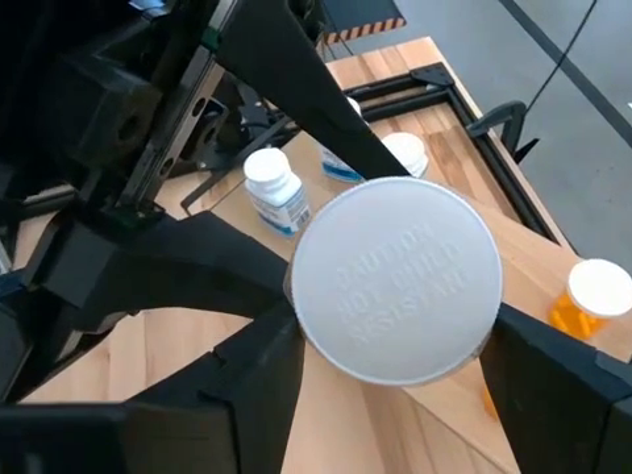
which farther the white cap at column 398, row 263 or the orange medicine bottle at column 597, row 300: orange medicine bottle
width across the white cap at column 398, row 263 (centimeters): 5
